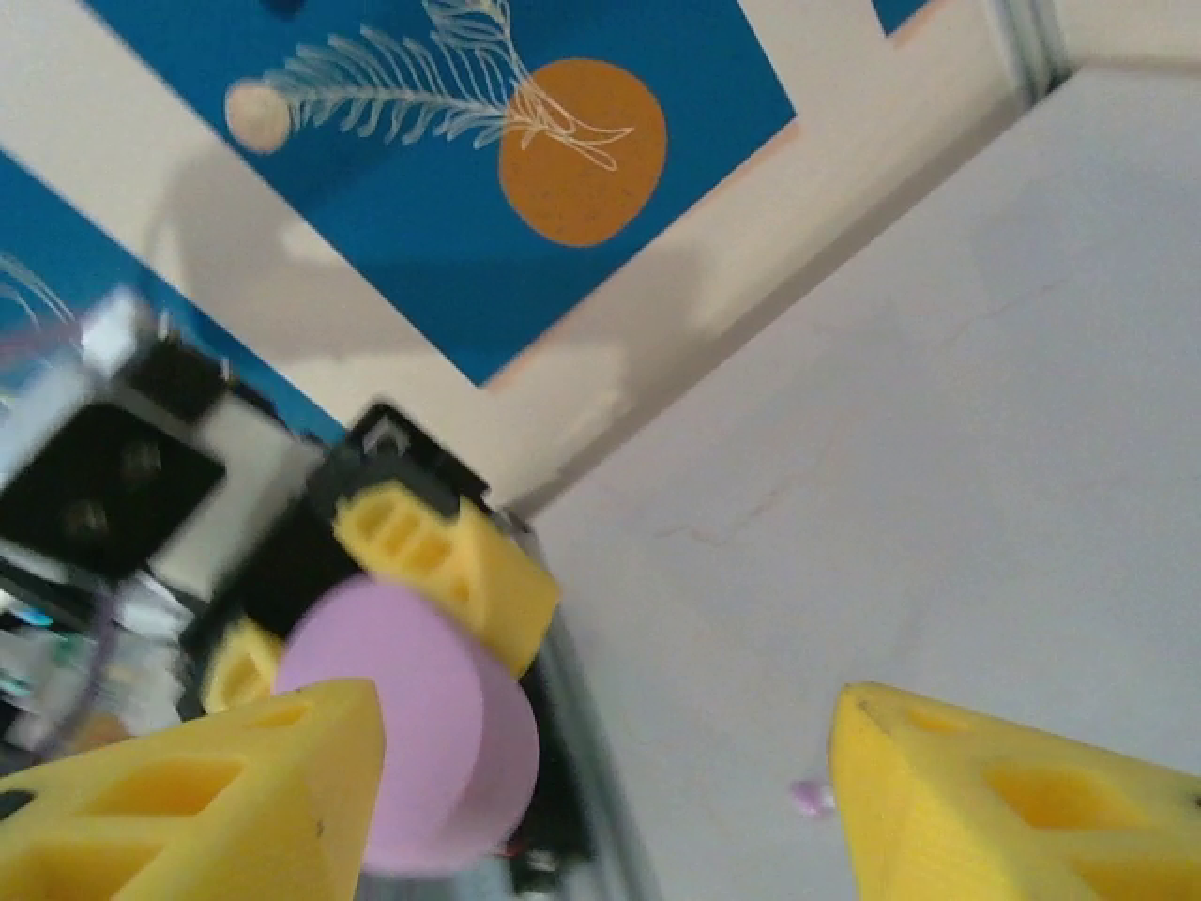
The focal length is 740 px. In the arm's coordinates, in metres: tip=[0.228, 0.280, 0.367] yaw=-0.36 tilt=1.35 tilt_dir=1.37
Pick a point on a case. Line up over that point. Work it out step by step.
Case: at (423, 753)
Where the gripper would land: below the picture
Offset right in the picture: about -0.045 m
Offset up in the picture: about 0.011 m
Picture right, in the arm's axes = (cos(yaw), sin(yaw)) = (cos(-0.36), sin(-0.36)) = (0.936, -0.352)
Picture up, in the arm's axes = (-sin(yaw), cos(yaw)) = (0.352, 0.936)
Move = offset right * picture right + offset up * picture up = -0.045 * (0.936, -0.352) + 0.011 * (0.352, 0.936) = (-0.038, 0.026) m
New position = tip + move = (0.228, 0.280) + (-0.038, 0.026) = (0.190, 0.306) m
Length of the move = sqrt((-0.038)^2 + 0.026^2) = 0.046 m
Lined up already (within 0.02 m)? 0.046 >= 0.02, so no
